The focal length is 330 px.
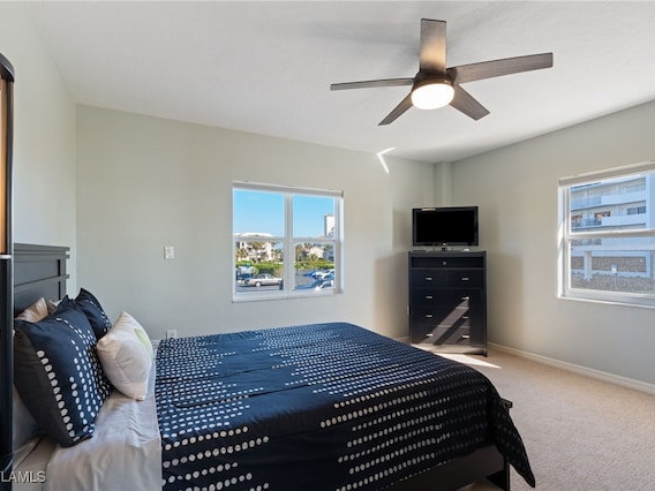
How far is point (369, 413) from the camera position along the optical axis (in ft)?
4.71

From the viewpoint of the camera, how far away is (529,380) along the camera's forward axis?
3.13m

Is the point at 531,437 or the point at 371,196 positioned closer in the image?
the point at 531,437

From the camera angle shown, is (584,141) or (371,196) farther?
(371,196)

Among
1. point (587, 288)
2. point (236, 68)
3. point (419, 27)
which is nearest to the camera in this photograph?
point (419, 27)

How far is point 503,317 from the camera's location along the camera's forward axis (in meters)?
4.09

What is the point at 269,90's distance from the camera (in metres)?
2.66

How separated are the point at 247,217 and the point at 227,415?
268 centimetres

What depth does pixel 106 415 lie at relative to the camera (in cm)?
127

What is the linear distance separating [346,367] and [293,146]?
2.77m

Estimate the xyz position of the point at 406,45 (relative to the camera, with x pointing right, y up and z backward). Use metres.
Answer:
(0.51, 1.27, -2.07)

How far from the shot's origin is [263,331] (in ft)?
8.97

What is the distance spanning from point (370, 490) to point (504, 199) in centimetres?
375

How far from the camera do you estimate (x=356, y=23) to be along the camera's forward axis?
1884 mm

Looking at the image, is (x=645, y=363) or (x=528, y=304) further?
(x=528, y=304)

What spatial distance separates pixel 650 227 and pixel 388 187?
2.71 metres

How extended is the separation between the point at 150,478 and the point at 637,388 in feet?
12.6

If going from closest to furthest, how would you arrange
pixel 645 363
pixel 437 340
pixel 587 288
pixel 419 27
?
1. pixel 419 27
2. pixel 645 363
3. pixel 587 288
4. pixel 437 340

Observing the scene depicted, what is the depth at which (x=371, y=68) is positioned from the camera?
92.0 inches

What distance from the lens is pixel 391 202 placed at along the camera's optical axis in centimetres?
450

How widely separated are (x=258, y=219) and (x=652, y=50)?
3516 mm

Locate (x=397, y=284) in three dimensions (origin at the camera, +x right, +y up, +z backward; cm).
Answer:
(97, -54, -451)

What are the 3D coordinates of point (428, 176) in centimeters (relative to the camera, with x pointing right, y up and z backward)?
(150, 102, -481)
